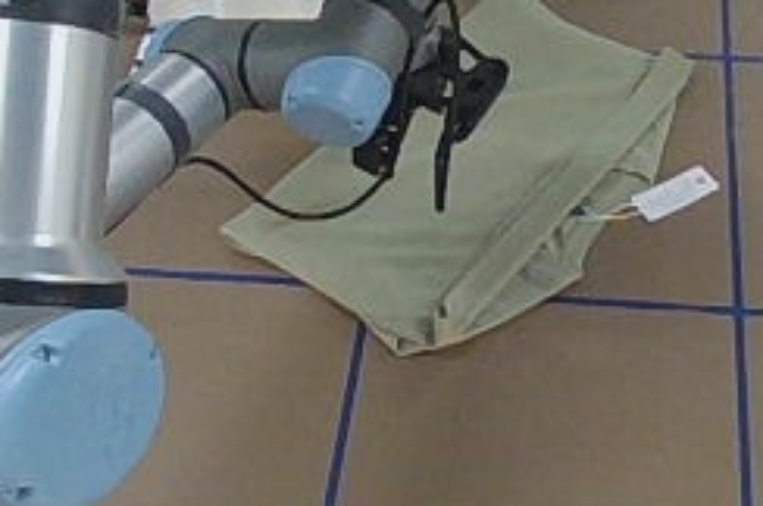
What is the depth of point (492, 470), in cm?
112.2
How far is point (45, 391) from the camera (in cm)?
58.9
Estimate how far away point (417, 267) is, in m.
1.257
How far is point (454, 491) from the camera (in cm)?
111.1
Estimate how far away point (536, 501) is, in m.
1.101
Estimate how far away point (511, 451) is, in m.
1.134
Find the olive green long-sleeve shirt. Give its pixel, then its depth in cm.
(576, 135), 136.3 cm
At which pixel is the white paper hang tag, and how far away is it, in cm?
(677, 192), 132.9 cm
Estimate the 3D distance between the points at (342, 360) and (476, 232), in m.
0.215
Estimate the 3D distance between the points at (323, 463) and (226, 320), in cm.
20.8
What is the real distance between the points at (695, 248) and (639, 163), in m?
0.133
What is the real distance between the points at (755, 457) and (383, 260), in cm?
44.7
